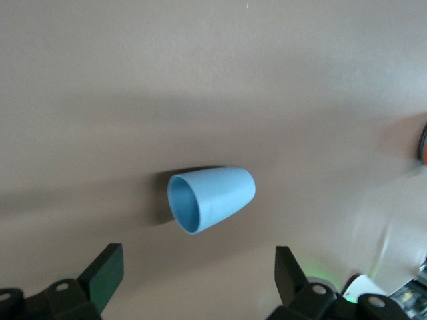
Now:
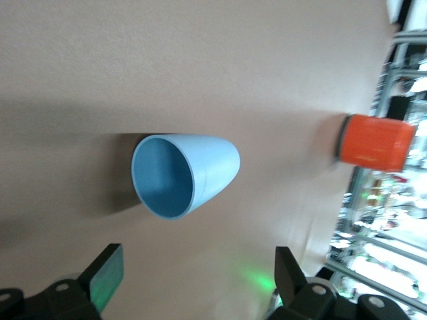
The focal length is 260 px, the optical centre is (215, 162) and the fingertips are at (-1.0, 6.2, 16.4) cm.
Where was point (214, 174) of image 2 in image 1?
[222, 203]
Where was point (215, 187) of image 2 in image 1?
[223, 211]
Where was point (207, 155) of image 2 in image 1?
[215, 188]
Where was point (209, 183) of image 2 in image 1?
[216, 209]
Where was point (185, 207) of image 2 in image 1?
[197, 226]
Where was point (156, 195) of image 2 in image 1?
[183, 215]
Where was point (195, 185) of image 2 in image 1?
[201, 212]
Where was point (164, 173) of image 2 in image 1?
[187, 199]
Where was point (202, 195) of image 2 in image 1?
[210, 218]
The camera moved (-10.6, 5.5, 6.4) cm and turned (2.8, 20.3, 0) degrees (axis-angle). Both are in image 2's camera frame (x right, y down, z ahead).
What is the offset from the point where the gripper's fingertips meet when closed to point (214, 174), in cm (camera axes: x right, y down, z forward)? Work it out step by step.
In image 1: (222, 203)
Lens distortion: small
With the camera's turn undone = (222, 203) rotated by (-2.8, -20.3, 0) degrees = (126, 219)
Parallax in x = 126 - 214 = -88 px
Pixels from centre = 126 - 215 = -89 px
Depth = (focal length * move right - pixels from centre * move ahead) / parallax = (260 * (-10.6) - (-89) * 6.4) / (-88) = (-2756 - (-569.6)) / (-88) = -2186.4 / (-88) = 24.8 cm
Right of the camera = (x - centre x) * depth / focal length = (214 - 215) * 24.8 / 260 = -0.1 cm
Down from the camera = (y - centre y) * depth / focal length = (174 - 162) * 24.8 / 260 = 1.1 cm
From the fingertips = (right, down, depth) - fingertips = (-0.1, 1.1, 24.8) - (-1.0, 6.2, 16.4) = (0.9, -5.1, 8.4) cm
Between the fingers? no
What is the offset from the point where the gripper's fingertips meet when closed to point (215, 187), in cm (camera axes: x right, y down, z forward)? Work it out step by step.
In image 1: (223, 211)
Lens distortion: small
With the camera's turn undone = (223, 211) rotated by (-2.8, -20.3, 0) degrees = (127, 227)
Parallax in x = 127 - 215 = -88 px
Pixels from centre = 127 - 215 = -88 px
Depth = (focal length * move right - pixels from centre * move ahead) / parallax = (260 * (-10.6) - (-88) * 6.4) / (-88) = (-2756 - (-563.2)) / (-88) = -2192.8 / (-88) = 24.9 cm
Right of the camera = (x - centre x) * depth / focal length = (215 - 215) * 24.9 / 260 = 0.0 cm
Down from the camera = (y - centre y) * depth / focal length = (187 - 162) * 24.9 / 260 = 2.4 cm
From the fingertips = (right, down, depth) - fingertips = (0.0, 2.4, 24.9) - (-1.0, 6.2, 16.4) = (1.0, -3.8, 8.5) cm
Between the fingers? no
